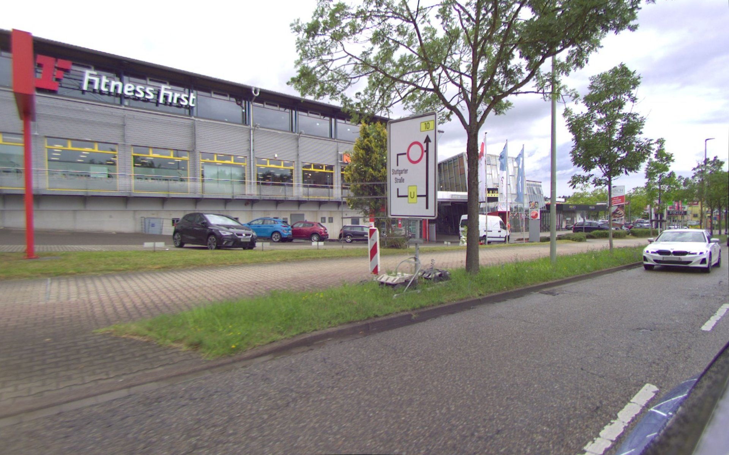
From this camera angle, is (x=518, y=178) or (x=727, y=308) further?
(x=518, y=178)

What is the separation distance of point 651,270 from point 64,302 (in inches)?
638

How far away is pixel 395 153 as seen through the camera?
8.01 m

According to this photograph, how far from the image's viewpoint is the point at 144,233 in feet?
75.6

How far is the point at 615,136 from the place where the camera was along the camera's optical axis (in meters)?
16.5

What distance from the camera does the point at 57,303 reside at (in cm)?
612

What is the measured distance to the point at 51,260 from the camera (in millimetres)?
9182

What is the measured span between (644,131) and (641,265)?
5.16 meters

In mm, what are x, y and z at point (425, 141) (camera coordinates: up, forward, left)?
(1547, 7434, -1307)

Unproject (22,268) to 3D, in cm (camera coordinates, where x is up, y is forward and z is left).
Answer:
(-97, 841, 752)

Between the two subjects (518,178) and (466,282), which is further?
(518,178)

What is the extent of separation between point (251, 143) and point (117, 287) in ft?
73.6

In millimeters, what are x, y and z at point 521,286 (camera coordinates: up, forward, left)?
(-1411, 8698, -3732)

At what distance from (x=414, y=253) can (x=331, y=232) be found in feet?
60.5

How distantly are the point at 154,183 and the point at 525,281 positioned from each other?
71.9ft

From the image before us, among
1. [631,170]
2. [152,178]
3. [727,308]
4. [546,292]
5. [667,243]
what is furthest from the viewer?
[152,178]

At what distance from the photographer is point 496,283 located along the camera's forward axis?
27.3 ft

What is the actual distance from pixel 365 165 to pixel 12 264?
12.5 meters

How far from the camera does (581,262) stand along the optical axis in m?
11.9

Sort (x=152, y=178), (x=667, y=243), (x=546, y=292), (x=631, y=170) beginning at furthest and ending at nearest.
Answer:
(x=152, y=178), (x=631, y=170), (x=667, y=243), (x=546, y=292)

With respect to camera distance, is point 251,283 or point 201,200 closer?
point 251,283

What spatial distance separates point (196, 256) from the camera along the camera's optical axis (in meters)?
11.3

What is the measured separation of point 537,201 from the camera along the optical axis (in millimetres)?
61282
